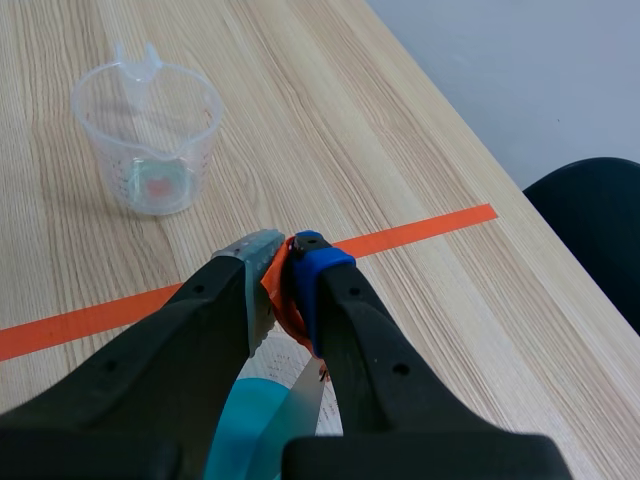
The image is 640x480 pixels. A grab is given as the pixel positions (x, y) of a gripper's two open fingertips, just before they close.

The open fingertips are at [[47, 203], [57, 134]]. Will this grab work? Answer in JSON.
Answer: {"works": false, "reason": "slips"}

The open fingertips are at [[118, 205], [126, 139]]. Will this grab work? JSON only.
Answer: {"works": true}

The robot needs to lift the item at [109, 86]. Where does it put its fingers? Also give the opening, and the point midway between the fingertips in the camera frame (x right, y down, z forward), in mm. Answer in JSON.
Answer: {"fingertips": [[43, 119], [136, 126]], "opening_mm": 58, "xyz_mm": [-166, -81, 274]}

